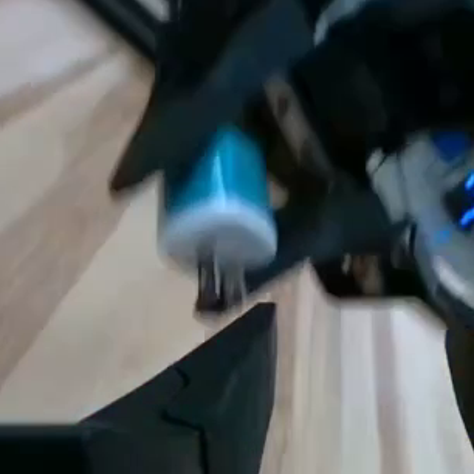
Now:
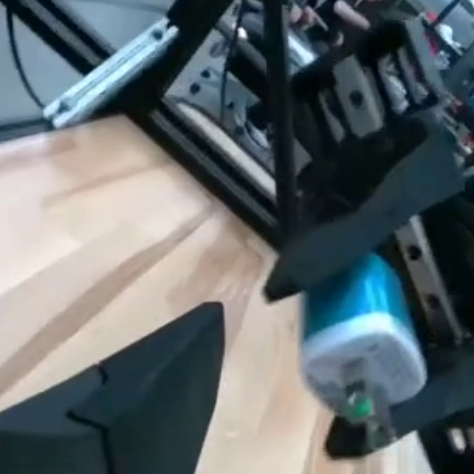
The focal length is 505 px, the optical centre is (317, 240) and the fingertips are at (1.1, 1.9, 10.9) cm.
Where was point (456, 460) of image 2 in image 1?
[342, 279]
